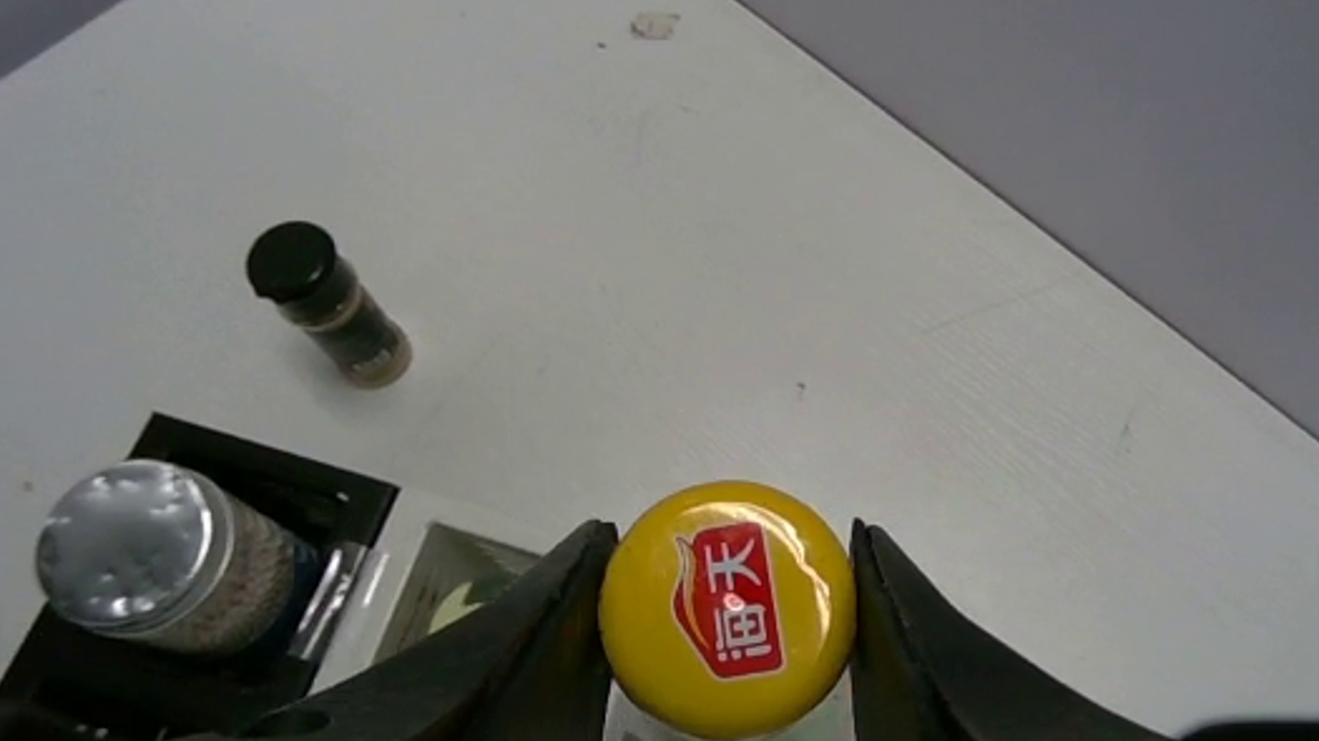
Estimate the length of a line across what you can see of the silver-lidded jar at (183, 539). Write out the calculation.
Physical size ~ 5.8 cm
Endpoints: (148, 644), (204, 477)
Apparent size = sqrt((204 - 148)**2 + (644 - 477)**2) = 176 px
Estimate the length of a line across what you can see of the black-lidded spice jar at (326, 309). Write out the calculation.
Physical size ~ 3.4 cm
Endpoints: (306, 330), (357, 279)
Apparent size = sqrt((357 - 306)**2 + (330 - 279)**2) = 72 px
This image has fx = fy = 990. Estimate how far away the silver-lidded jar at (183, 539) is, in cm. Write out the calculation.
Distance from the camera = focal length * physical size / apparent size = 990 * 5.8 / 176 = 32.6 cm
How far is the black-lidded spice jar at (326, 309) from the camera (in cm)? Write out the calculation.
Distance from the camera = focal length * physical size / apparent size = 990 * 3.4 / 72 = 46.8 cm
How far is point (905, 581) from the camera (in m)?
0.117
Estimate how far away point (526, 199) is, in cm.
57.5
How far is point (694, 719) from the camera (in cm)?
11.9
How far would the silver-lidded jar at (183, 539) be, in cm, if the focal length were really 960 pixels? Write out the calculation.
Distance from the camera = focal length * physical size / apparent size = 960 * 5.8 / 176 = 31.6 cm
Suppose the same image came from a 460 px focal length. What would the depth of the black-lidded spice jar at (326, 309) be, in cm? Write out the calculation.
Distance from the camera = focal length * physical size / apparent size = 460 * 3.4 / 72 = 21.7 cm
